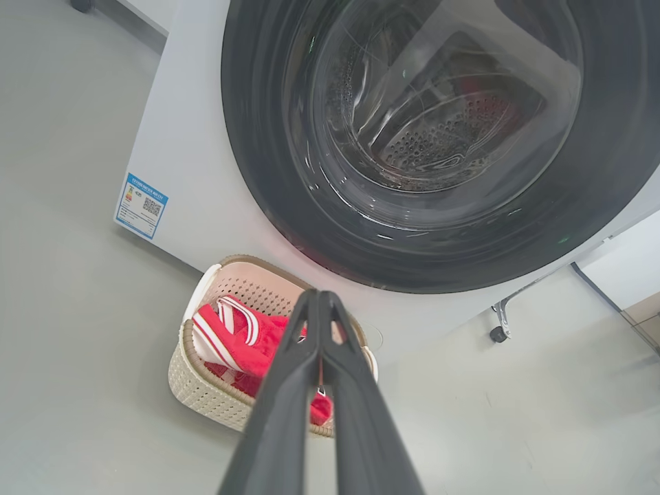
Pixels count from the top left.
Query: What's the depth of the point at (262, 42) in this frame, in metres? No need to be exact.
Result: 0.33 m
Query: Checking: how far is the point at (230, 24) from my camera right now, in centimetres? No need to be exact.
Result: 32 cm
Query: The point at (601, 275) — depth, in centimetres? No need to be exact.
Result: 285 cm
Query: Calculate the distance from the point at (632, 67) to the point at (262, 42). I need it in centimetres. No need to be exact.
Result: 35 cm
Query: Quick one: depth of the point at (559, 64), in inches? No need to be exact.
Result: 14 in
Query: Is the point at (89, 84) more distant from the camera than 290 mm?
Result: yes
